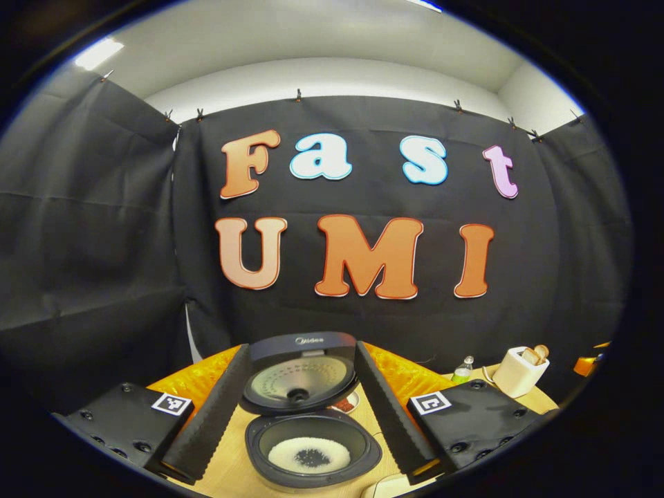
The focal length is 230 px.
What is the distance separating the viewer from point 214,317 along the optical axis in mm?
929

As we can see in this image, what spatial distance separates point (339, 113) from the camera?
79.5 centimetres

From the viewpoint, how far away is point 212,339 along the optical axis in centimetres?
92.7

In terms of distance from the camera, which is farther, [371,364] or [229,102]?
[229,102]

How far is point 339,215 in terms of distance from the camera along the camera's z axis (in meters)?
0.79

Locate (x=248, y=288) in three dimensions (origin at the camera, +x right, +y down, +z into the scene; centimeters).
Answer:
(-34.5, 19.0, 86.3)

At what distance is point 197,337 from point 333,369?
952 millimetres

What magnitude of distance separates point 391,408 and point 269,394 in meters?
0.34

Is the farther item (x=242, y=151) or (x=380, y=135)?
(x=242, y=151)

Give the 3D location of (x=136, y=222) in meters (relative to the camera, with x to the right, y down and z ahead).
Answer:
(-0.780, -0.131, 0.631)

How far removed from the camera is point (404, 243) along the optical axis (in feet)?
2.48

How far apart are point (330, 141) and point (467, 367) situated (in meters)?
1.04

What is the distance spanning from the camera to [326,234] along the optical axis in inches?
31.28

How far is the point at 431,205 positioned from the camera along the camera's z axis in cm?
74.8

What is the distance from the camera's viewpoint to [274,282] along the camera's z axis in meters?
0.83

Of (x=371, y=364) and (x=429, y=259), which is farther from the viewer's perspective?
(x=429, y=259)

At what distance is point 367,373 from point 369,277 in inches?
26.01

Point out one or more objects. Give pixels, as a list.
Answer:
- rice cooker [309,445]
